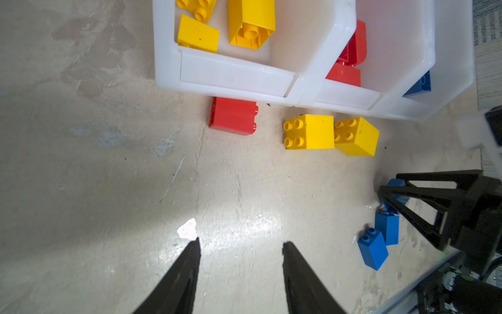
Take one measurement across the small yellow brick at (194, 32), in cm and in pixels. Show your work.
Physical size ≈ 3.0 cm
Endpoints: (179, 29), (218, 38)
Apparent size = √((218 - 179)² + (38 - 29)²) = 40 px
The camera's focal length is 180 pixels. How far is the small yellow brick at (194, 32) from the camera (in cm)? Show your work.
Distance from the camera = focal length × physical size / apparent size = 180 × 3.0 / 40 = 13.5 cm
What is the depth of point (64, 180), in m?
0.12
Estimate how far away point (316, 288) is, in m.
0.06
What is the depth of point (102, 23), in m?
0.13
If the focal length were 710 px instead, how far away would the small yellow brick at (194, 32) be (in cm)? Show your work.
Distance from the camera = focal length × physical size / apparent size = 710 × 3.0 / 40 = 53.2 cm
